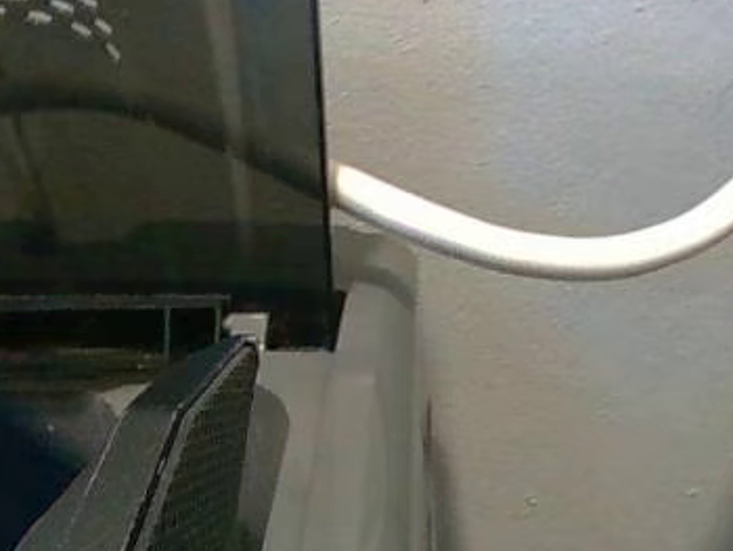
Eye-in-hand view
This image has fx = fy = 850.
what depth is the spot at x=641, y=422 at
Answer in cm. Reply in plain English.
The distance from the camera to the spot at x=641, y=422 is 50.1 cm.
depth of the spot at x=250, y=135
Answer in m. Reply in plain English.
In this image, the depth of the spot at x=250, y=135 is roughly 0.314 m.
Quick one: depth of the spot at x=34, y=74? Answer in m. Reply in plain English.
In this image, the depth of the spot at x=34, y=74 is roughly 0.323 m.
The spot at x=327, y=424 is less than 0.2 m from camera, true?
no
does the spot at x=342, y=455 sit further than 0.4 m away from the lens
no
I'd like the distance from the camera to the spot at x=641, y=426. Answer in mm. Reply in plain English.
From where the picture was taken, the spot at x=641, y=426 is about 502 mm away.
